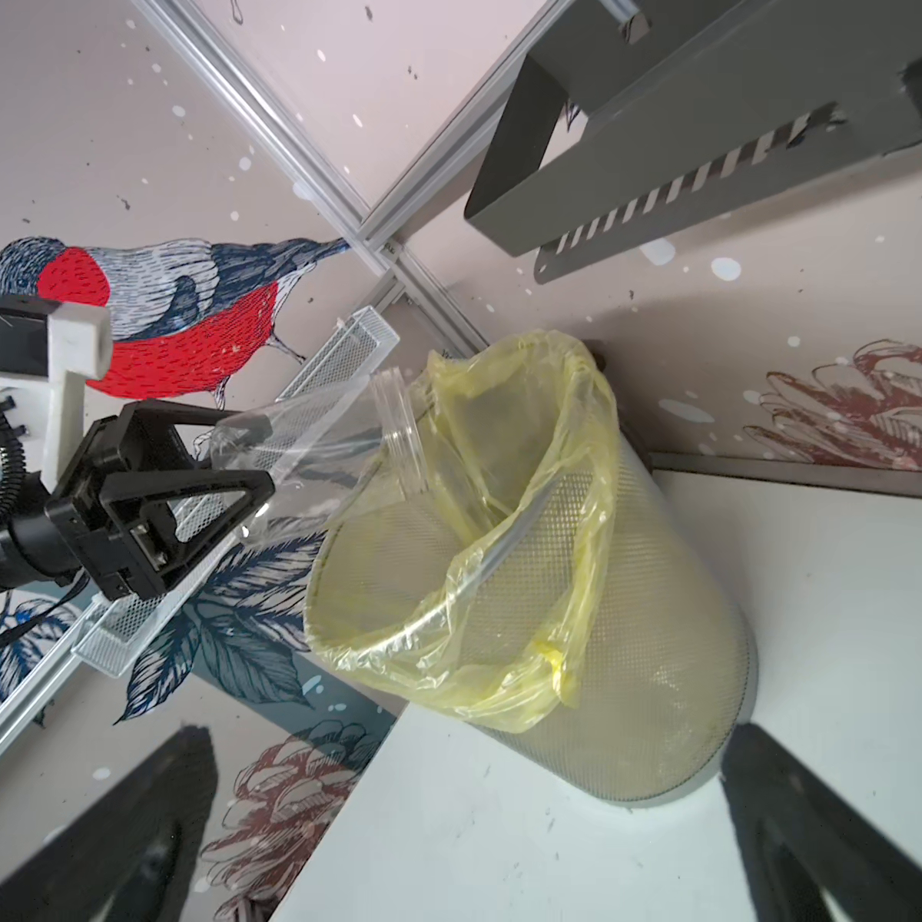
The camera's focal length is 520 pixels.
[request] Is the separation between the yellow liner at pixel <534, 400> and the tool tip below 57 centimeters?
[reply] yes
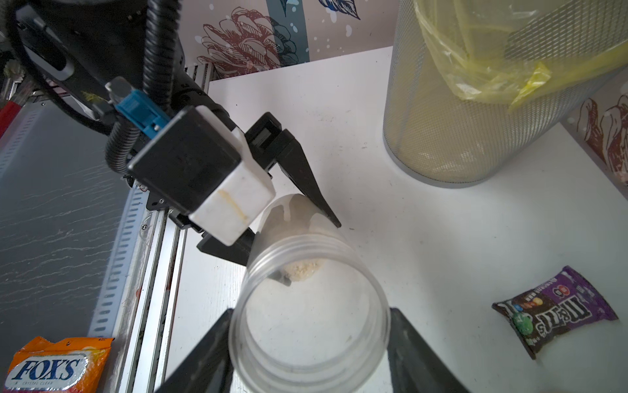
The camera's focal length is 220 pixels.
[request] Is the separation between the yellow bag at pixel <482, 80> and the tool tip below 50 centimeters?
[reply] yes
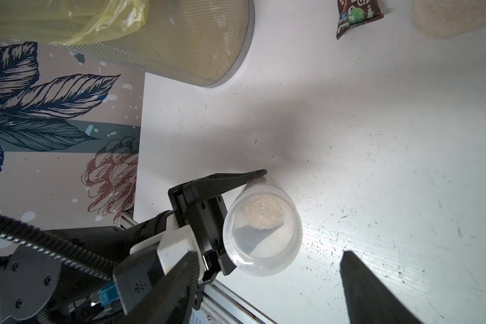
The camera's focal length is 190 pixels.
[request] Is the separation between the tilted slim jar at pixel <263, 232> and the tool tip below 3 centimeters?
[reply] no
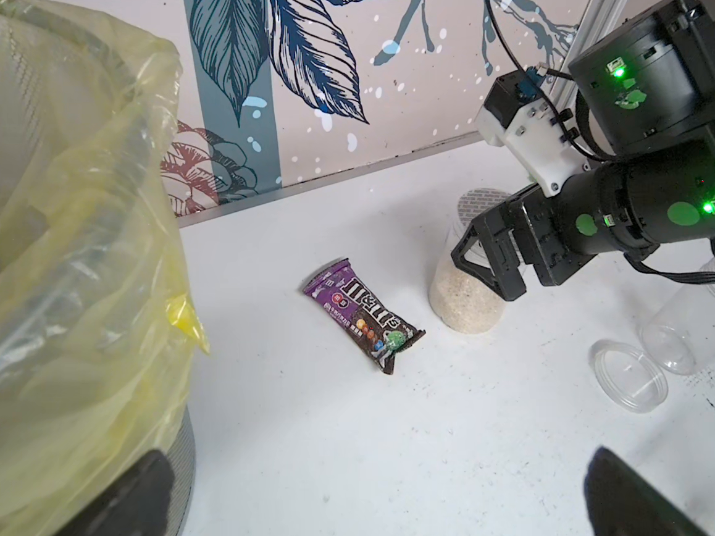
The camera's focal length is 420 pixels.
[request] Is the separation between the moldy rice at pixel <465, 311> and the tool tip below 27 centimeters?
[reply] no
